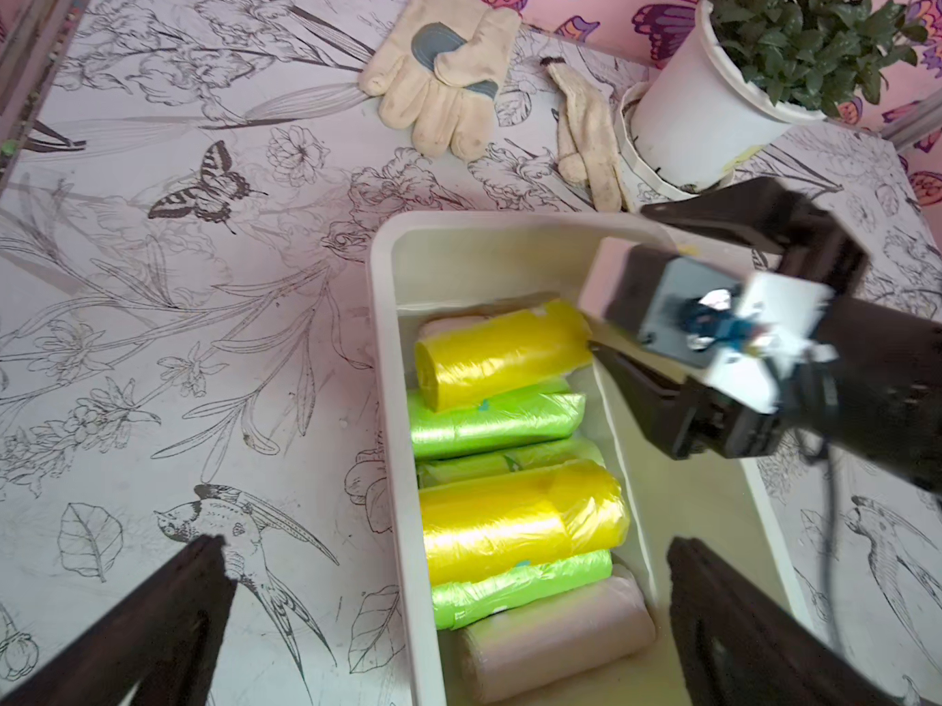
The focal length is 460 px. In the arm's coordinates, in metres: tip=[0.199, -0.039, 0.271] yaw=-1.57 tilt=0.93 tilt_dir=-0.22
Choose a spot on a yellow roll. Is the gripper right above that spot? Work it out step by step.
Yellow roll: pixel (497, 351)
Going straight down, the gripper lands at: (345, 541)
Gap right in the picture: about 0.076 m
Gap up in the picture: about 0.103 m
Picture right, in the arm's axes = (cos(yaw), sin(yaw)) = (cos(-1.57), sin(-1.57)) = (0.001, -1.000)
Picture up, in the arm's axes = (-sin(yaw), cos(yaw)) = (1.000, 0.001)
Move = gap right * picture right + gap up * picture up = 0.076 * (0.001, -1.000) + 0.103 * (1.000, 0.001) = (0.103, -0.076) m
New position = tip + move = (0.199, -0.039) + (0.103, -0.076) = (0.302, -0.115) m
Distance to move = sqrt(0.103^2 + (-0.076)^2) = 0.128 m
Lined up (within 0.02 m)? 0.128 >= 0.02, so no
